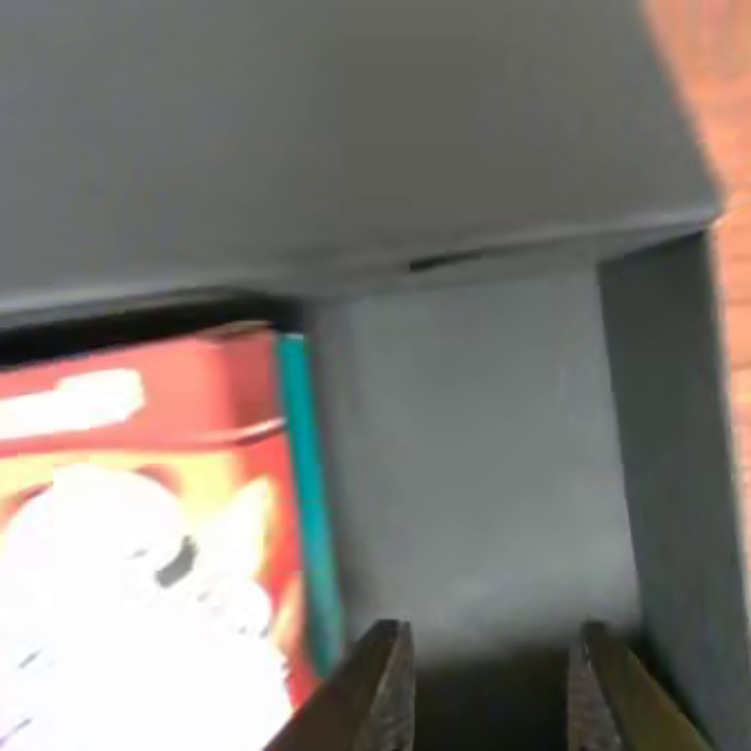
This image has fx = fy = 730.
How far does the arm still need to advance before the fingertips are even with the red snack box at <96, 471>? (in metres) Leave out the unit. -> 0.054
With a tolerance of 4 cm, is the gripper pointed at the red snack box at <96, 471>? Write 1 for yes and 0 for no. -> 0
